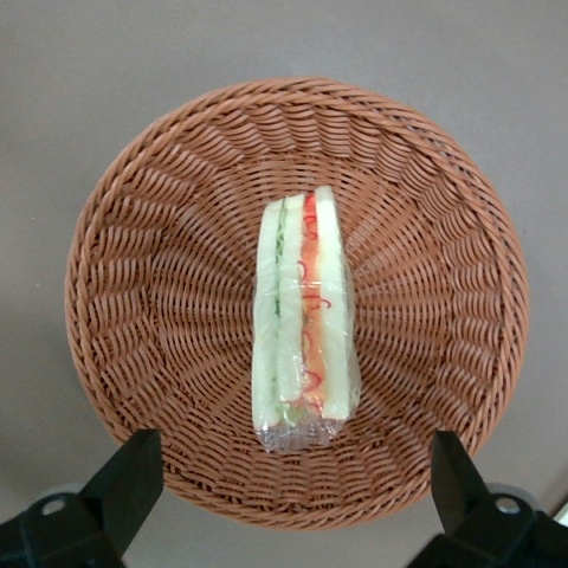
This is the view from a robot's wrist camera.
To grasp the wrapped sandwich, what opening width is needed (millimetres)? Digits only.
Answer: 53
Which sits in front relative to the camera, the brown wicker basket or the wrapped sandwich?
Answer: wrapped sandwich
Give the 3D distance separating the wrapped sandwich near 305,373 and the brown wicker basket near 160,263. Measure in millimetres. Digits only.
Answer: 161
